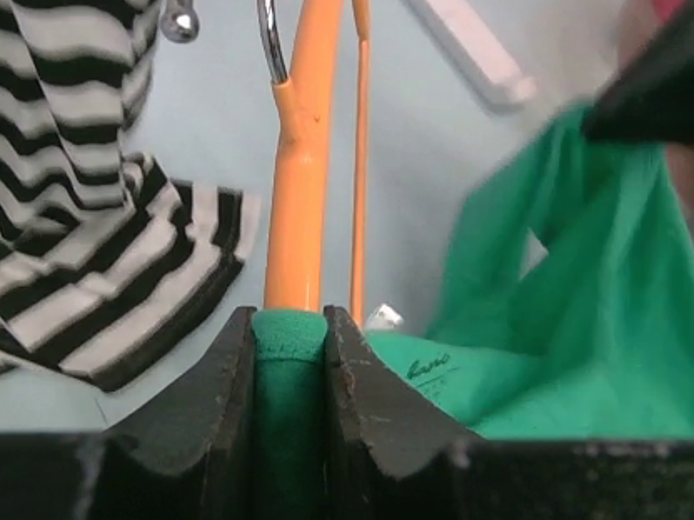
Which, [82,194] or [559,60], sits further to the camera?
[559,60]

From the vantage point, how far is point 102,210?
0.366m

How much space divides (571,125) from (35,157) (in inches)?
10.34

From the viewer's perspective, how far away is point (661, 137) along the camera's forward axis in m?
0.260

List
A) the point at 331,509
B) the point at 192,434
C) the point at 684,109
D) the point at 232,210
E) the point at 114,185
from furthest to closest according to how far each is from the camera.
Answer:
1. the point at 232,210
2. the point at 114,185
3. the point at 684,109
4. the point at 331,509
5. the point at 192,434

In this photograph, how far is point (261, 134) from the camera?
0.489m

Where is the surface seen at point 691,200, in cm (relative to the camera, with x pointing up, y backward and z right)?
(4.1, -46.8, 23.8)

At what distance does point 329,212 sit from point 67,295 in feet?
0.605

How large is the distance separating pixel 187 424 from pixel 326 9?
0.432 ft

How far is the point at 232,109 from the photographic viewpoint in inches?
19.55

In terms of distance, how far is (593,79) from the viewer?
0.530m

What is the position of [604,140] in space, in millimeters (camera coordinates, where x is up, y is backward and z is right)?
(49, -272, 105)

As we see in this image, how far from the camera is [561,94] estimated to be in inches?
20.55

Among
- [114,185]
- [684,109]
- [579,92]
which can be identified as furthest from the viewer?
[579,92]

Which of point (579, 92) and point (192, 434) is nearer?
point (192, 434)

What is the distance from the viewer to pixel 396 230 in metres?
0.462

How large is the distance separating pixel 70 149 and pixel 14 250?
12.4cm

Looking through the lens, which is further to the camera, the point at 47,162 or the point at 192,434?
the point at 47,162

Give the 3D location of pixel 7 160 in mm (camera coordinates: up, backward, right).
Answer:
(54, -340, -185)

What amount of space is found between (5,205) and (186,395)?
1.092 feet

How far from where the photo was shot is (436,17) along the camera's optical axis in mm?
527

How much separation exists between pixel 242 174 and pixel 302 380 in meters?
0.371

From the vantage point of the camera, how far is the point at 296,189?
14.1 cm
